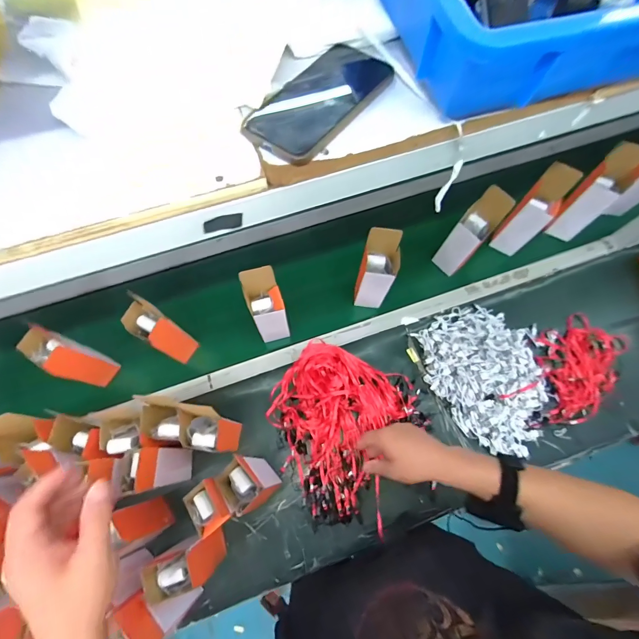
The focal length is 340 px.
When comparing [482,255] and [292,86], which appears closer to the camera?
[292,86]

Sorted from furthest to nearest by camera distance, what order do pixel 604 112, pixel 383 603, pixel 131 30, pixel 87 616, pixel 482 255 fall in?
pixel 482 255, pixel 604 112, pixel 383 603, pixel 131 30, pixel 87 616

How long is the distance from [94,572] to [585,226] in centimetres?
113.1

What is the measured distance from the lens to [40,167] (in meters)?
0.312

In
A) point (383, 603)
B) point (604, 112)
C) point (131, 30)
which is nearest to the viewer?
point (131, 30)

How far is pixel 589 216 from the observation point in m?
0.830

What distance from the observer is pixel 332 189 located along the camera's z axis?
33.7 cm

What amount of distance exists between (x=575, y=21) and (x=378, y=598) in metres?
0.548

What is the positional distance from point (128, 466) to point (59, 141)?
47.7 centimetres

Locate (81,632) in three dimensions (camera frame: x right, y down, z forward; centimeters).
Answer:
(-19.0, 24.9, 26.7)

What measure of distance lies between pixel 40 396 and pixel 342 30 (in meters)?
1.050

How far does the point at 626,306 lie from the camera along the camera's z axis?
904 mm

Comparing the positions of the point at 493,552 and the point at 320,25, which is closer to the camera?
the point at 320,25

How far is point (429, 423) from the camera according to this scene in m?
0.735

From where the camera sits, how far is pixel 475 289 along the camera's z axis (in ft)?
2.870

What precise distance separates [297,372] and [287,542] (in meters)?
0.335

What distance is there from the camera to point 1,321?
2.640 ft

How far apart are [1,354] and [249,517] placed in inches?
28.35

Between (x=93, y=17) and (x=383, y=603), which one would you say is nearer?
(x=93, y=17)

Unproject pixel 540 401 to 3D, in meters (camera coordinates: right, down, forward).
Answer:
(0.473, 0.176, 0.735)

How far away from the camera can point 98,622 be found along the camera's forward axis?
10.84 inches

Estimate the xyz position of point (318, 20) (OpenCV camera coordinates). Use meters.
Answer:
(-0.001, -0.308, 0.353)

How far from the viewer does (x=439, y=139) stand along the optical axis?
1.099ft
